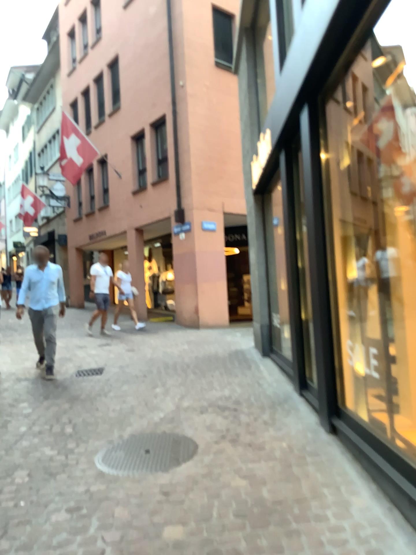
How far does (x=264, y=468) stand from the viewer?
2789 millimetres

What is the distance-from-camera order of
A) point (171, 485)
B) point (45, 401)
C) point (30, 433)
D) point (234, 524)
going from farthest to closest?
point (45, 401)
point (30, 433)
point (171, 485)
point (234, 524)

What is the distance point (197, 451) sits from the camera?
3.13m

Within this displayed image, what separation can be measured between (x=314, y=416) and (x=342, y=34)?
2.71 m

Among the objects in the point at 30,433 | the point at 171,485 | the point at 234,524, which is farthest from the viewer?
the point at 30,433

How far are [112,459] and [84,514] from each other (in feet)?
2.17

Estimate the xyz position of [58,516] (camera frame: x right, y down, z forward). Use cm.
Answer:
(-78, 128, 240)

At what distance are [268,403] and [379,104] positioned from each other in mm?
2632

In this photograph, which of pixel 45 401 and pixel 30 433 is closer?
pixel 30 433

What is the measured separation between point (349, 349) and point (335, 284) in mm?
494

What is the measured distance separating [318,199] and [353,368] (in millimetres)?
1286

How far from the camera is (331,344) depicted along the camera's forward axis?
130 inches

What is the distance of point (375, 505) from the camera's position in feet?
7.52

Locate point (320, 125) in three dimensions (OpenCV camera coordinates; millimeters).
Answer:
(845, -1083, 3416)

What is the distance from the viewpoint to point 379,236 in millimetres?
3514

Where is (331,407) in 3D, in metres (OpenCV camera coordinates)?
(0.89, 0.97, 3.28)

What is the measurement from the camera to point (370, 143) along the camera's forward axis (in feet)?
11.5

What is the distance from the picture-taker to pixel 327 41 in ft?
9.45

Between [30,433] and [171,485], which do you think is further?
[30,433]

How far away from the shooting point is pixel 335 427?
311cm

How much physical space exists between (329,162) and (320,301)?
3.40 ft

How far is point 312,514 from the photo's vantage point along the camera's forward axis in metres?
2.25
